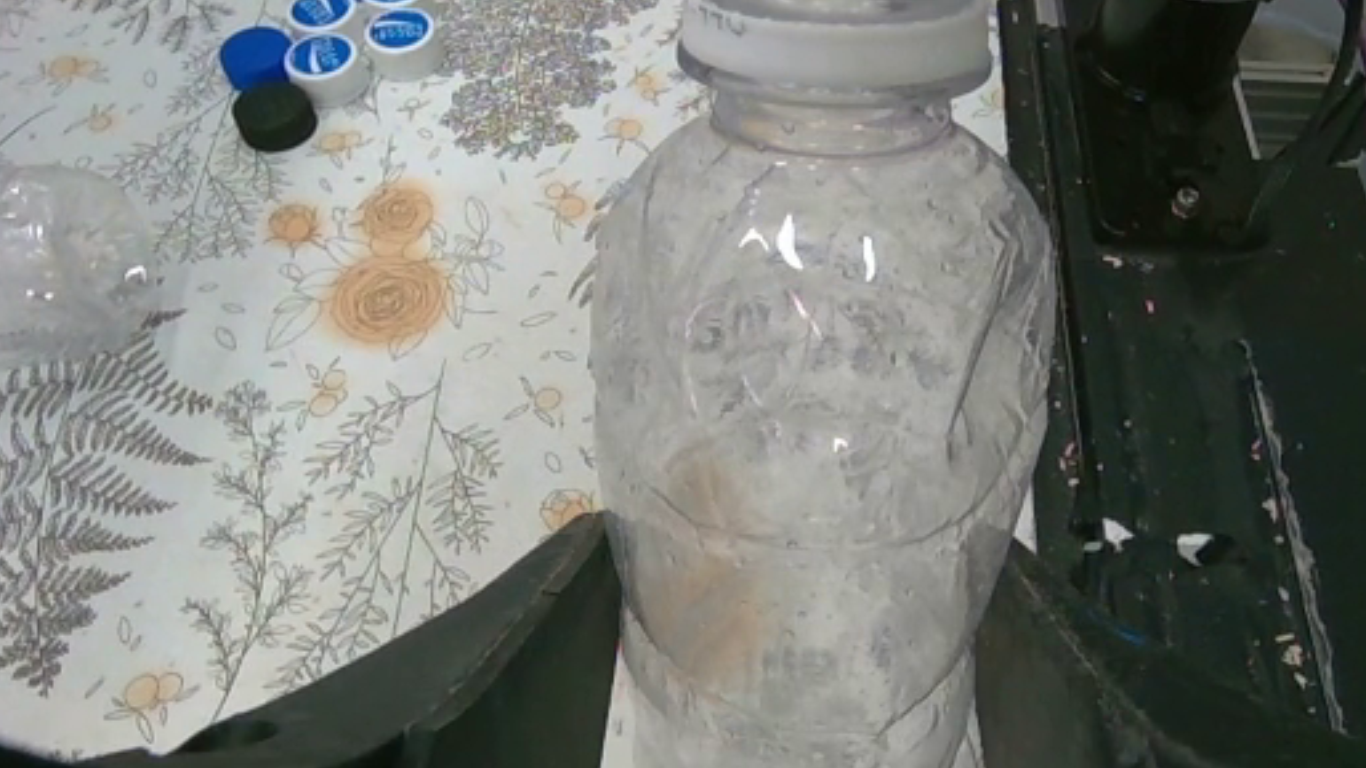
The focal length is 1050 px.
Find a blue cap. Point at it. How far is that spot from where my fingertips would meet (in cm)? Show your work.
Where the fingertips would meet: pixel (795, 548), depth ≈ 14.9 cm
Blue cap: pixel (251, 59), depth ≈ 43.1 cm
Ahead = object depth - fingertip depth = 43.1 - 14.9 = 28.2 cm
Right of the fingertips ≈ -23.0 cm
Down from the fingertips ≈ -16.9 cm
Distance = √(ahead² + right² + down²) = √(28.2² + (-23.0)² + (-16.9)²) = 40.1 cm
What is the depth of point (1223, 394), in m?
0.377
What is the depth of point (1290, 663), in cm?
32.6
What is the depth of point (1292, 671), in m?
0.325
